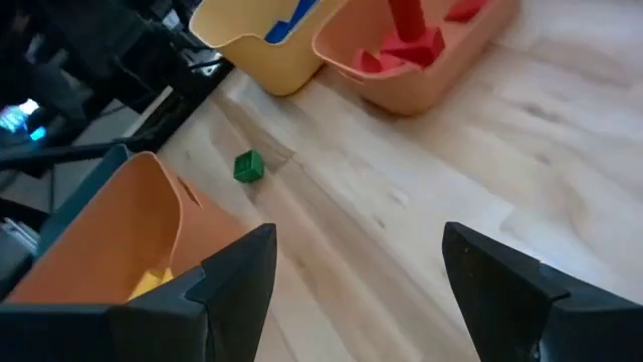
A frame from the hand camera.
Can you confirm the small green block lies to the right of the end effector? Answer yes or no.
No.
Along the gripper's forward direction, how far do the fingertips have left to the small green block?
~303 millimetres.
